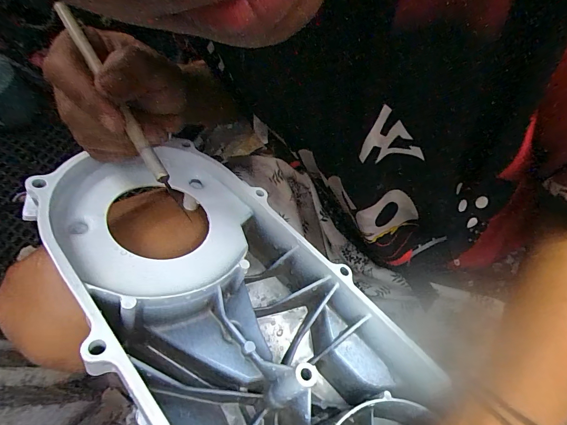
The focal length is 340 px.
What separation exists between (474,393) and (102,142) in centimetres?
27.8

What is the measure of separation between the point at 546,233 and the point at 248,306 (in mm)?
223

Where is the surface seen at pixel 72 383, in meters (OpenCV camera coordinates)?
(-0.368, 0.300, 0.596)

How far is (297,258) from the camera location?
0.916ft

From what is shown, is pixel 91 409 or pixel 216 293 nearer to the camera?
pixel 216 293

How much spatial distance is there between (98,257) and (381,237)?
215 mm

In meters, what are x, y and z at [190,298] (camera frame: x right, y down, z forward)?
(-0.060, 0.055, 0.218)

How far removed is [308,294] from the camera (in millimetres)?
279

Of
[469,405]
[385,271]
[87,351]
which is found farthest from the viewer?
[385,271]

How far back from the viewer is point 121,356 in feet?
0.568

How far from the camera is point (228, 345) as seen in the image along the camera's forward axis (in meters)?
0.241

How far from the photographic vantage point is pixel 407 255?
0.306m

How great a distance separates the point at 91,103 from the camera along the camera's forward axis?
191 millimetres

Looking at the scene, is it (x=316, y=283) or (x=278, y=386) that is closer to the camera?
(x=278, y=386)

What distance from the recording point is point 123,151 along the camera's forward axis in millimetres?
225

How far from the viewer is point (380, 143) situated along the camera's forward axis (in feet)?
0.654

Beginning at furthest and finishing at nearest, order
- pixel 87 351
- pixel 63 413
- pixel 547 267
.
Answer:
pixel 63 413 → pixel 547 267 → pixel 87 351

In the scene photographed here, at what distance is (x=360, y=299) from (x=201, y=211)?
0.506 feet

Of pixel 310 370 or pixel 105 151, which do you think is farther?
pixel 105 151

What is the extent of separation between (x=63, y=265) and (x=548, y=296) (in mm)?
298

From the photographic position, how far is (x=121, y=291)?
0.200 m

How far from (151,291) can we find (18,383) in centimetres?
45.3

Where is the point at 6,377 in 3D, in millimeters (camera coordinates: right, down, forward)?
(-383, 230, 476)
